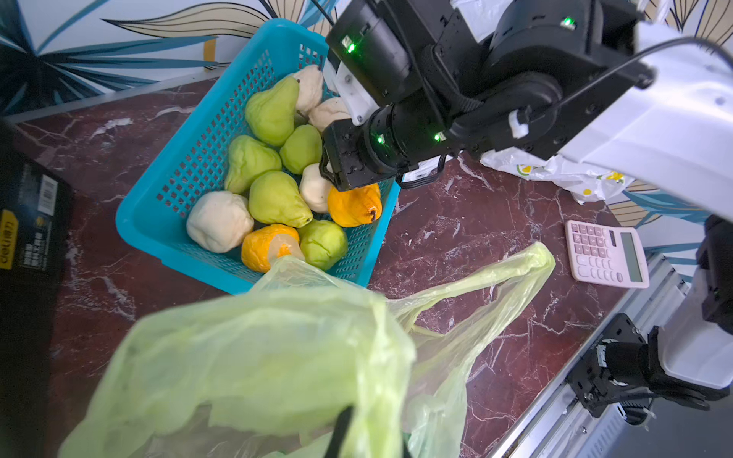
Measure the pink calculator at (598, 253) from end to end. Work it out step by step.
Real size: about 15.7 cm
Opposite edges: (568, 250), (645, 260)
Size in pixels = sqrt((645 - 568)^2 + (260 - 250)^2) = 78 px
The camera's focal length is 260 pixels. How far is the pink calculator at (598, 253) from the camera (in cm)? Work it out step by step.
Depth = focal length * real size / size in pixels = 260 * 15.7 / 78 = 52.3 cm
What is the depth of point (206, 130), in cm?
32.3
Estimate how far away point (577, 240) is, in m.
0.529
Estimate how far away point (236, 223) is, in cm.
32.2
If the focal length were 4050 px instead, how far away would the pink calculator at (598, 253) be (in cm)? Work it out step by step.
Depth = focal length * real size / size in pixels = 4050 * 15.7 / 78 = 815.2 cm
